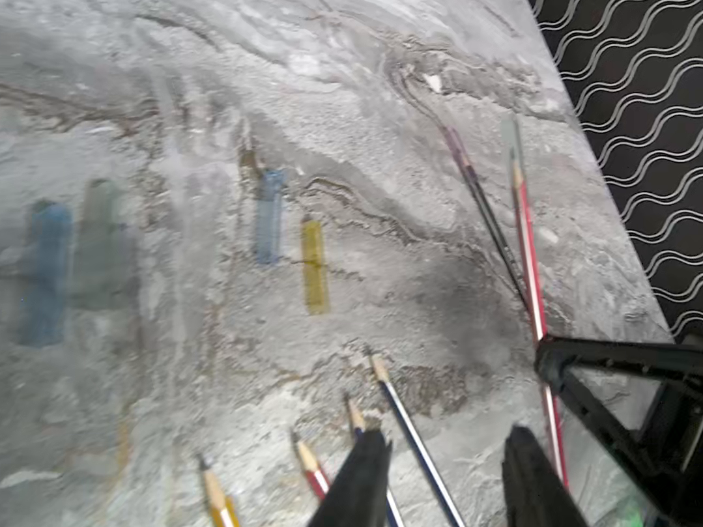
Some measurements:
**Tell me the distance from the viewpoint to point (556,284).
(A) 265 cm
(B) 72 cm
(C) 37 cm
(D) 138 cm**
C

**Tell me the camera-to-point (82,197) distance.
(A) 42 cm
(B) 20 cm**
B

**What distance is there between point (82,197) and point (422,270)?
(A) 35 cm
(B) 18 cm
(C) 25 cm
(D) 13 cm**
B

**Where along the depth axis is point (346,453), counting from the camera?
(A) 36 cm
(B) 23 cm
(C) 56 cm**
B

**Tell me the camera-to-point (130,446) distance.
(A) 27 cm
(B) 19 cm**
B

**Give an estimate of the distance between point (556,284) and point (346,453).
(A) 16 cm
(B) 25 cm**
B

